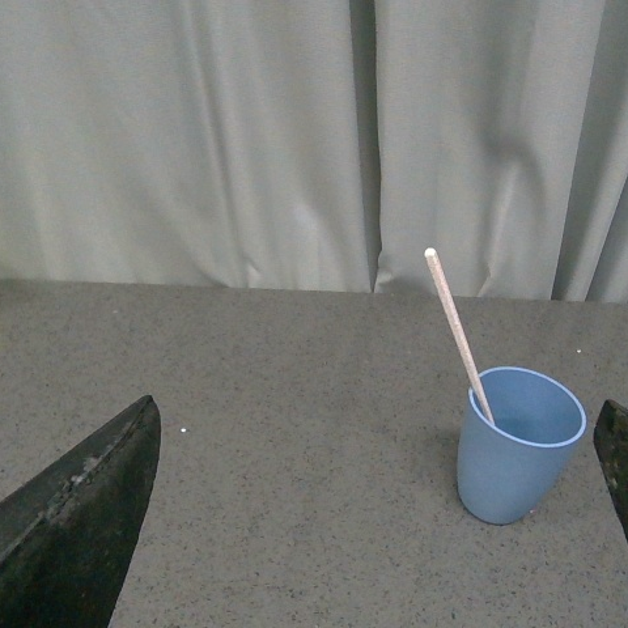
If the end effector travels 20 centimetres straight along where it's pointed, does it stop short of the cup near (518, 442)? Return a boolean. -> false
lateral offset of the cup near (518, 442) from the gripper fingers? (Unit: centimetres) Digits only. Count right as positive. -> 11.0
